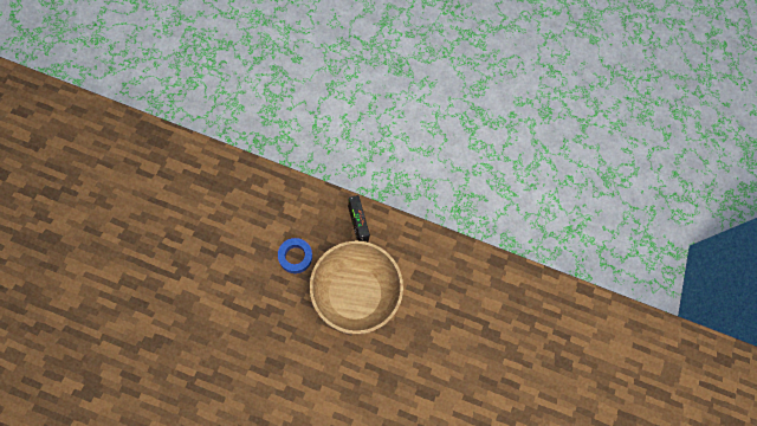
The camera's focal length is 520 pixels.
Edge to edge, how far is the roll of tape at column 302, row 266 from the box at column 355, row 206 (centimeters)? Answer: Roughly 8 centimetres
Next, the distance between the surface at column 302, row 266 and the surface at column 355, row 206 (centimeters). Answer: Roughly 13 centimetres
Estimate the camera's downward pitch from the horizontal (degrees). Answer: Roughly 70°
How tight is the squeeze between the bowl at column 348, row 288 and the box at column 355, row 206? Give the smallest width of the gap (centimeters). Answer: Roughly 1 centimetre
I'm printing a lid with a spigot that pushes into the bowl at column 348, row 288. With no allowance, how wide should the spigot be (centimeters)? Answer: Roughly 13 centimetres
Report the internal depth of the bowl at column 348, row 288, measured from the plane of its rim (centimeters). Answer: Roughly 6 centimetres
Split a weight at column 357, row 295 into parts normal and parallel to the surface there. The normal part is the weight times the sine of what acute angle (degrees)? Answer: Roughly 90°
